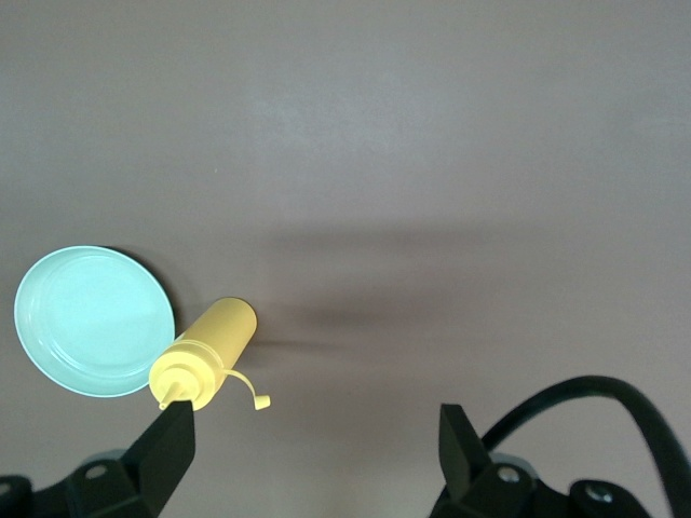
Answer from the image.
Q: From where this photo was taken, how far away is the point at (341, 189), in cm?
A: Its depth is about 49.9 cm.
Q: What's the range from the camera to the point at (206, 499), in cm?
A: It's roughly 59.5 cm from the lens.
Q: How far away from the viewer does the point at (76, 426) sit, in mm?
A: Somewhere near 572 mm.
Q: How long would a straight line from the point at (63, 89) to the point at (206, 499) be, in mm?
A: They're about 568 mm apart.
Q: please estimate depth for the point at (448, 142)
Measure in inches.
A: Roughly 19.1 in.
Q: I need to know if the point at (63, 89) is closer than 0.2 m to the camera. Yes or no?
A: no
